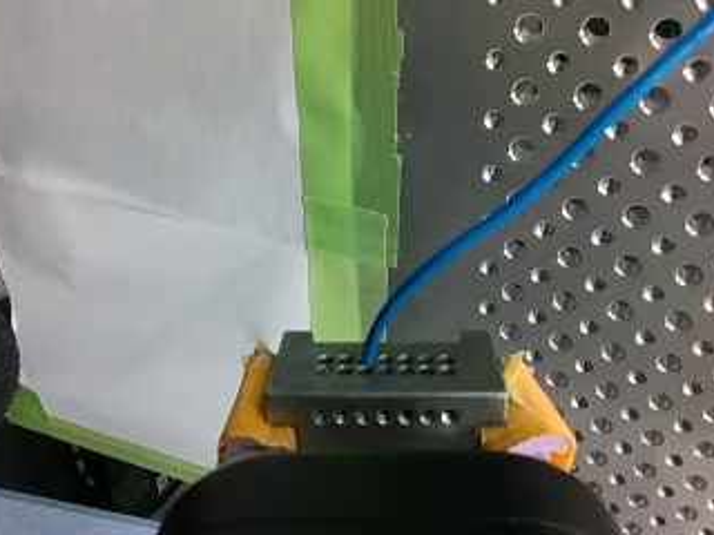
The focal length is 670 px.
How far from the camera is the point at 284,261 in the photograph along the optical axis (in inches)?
12.42

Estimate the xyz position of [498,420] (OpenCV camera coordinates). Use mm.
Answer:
(25, 27, 116)

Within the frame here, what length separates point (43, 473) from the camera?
0.832m

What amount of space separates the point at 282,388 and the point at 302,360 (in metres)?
0.010

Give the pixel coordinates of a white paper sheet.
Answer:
(121, 168)

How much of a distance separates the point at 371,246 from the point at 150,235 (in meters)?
0.132

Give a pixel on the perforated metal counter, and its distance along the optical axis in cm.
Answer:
[679,335], 24.7 cm

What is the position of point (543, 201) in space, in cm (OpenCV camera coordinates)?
(6.7, -2.4, 24.2)

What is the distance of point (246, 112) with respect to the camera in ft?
0.921

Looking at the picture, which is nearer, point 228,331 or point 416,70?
point 416,70

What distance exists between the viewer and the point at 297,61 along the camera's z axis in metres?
0.255

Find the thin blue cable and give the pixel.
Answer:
[525,197]

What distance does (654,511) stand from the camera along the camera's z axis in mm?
298

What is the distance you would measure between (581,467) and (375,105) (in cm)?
18.6

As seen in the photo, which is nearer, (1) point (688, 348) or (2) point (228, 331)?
(1) point (688, 348)

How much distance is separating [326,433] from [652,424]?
204mm

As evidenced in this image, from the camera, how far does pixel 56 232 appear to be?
0.401 m

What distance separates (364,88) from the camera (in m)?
0.249

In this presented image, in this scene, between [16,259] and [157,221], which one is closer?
[157,221]

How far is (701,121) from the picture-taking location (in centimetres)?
20.6
